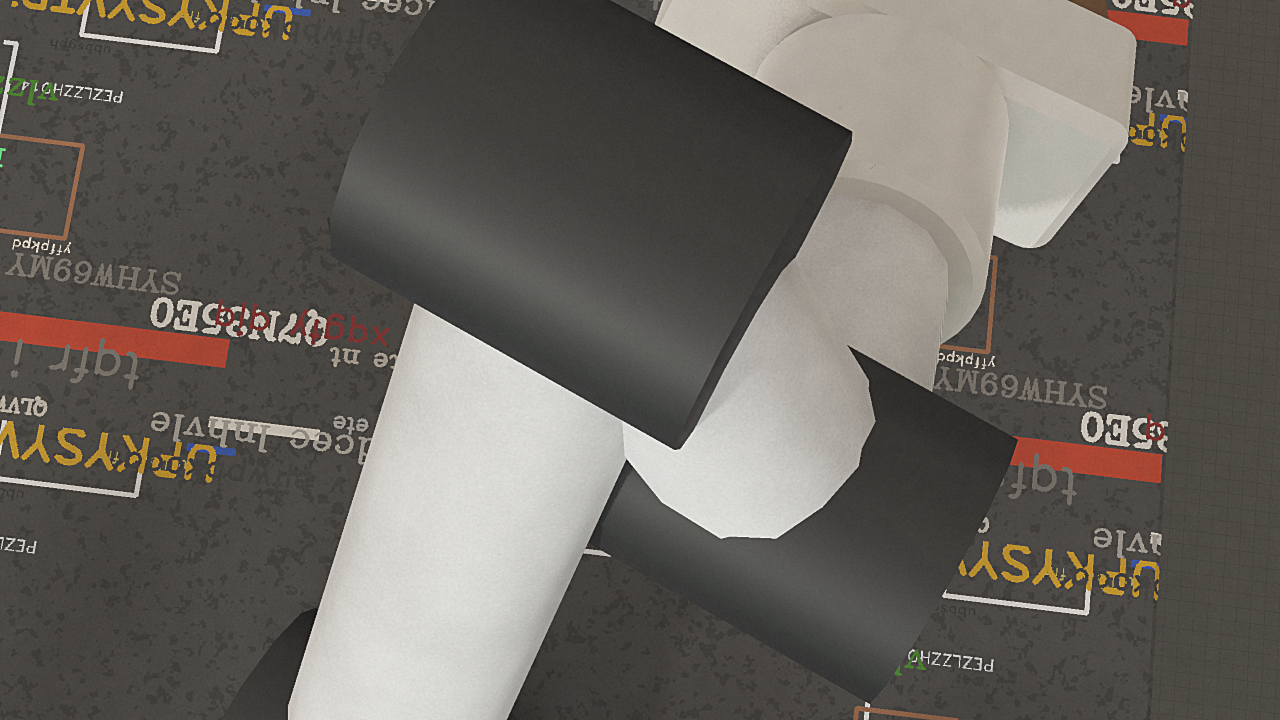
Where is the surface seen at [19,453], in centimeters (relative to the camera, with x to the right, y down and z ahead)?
(-22.4, 3.4, 73.8)

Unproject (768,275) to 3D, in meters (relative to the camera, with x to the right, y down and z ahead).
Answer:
(0.023, -0.015, 0.364)

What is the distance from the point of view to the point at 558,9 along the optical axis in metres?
0.363

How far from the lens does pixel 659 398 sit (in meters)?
0.360

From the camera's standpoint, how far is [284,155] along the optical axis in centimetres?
76.7

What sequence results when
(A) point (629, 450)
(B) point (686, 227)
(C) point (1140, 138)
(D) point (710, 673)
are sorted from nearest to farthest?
(B) point (686, 227) < (A) point (629, 450) < (D) point (710, 673) < (C) point (1140, 138)

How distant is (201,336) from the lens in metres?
0.750

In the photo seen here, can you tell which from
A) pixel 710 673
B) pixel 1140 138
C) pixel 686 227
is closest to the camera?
pixel 686 227

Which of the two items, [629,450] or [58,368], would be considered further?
[58,368]

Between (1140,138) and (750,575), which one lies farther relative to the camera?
(1140,138)

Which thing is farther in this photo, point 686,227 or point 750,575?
point 750,575

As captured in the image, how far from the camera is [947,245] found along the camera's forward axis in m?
0.492

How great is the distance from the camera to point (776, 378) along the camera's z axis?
0.399 metres

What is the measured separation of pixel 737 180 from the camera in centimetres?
35.1

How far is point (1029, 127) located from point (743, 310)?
8.44 inches

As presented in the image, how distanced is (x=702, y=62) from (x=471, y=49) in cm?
4.3

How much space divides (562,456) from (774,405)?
43 mm

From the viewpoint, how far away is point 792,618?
17.14 inches

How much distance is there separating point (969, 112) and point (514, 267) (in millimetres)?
190

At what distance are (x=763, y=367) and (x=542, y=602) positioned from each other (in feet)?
0.279

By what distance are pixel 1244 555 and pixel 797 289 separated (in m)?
1.378

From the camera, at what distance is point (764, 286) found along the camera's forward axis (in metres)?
0.369

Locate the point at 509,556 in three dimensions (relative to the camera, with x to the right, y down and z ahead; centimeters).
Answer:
(-2.7, 4.1, 42.3)
